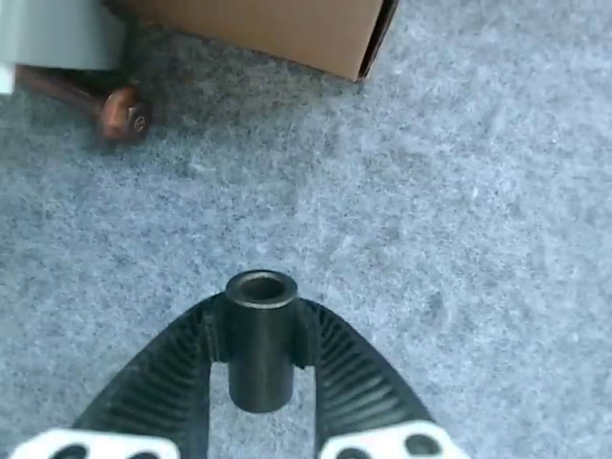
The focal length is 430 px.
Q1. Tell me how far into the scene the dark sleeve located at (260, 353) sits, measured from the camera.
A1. 0.110m

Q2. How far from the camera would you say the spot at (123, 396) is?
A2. 0.084m

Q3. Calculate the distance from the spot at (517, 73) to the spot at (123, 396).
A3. 0.168m

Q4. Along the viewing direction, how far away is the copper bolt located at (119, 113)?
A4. 0.156m

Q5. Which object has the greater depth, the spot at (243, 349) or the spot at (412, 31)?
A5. the spot at (412, 31)

